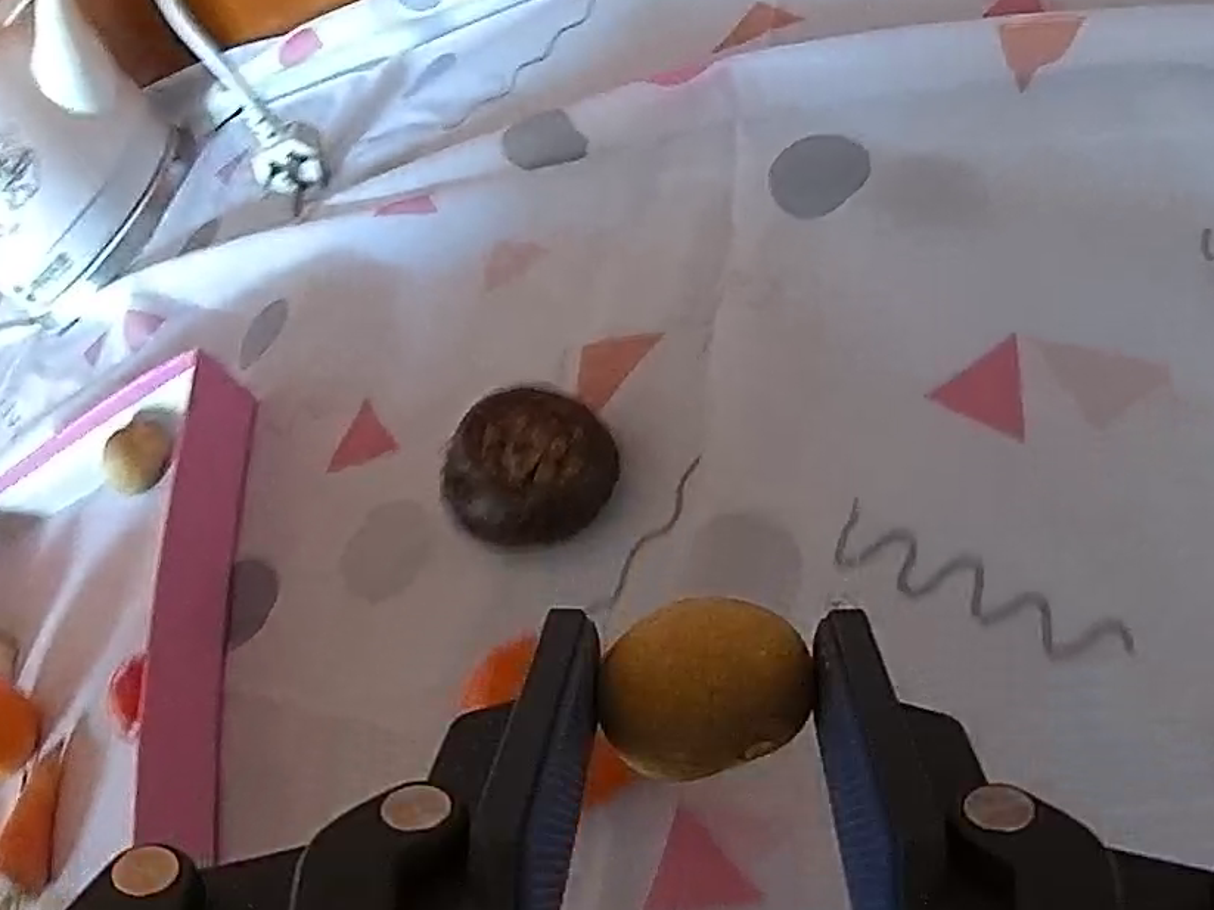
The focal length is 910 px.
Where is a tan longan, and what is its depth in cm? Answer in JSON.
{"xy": [710, 689], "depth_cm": 10.9}
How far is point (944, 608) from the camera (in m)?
0.18
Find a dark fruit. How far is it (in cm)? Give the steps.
Position in the image: (533, 465)
Edges: (489, 546), (570, 395)
Size in pixels = sqrt((570 - 489)**2 + (546 - 395)**2) = 171 px
True size ~ 4.2 cm
Distance = focal length * true size / size in pixels = 910 * 4.2 / 171 = 22.4 cm
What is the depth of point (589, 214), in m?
0.28
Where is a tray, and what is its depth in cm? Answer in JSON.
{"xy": [201, 620], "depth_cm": 23.3}
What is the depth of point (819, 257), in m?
0.24
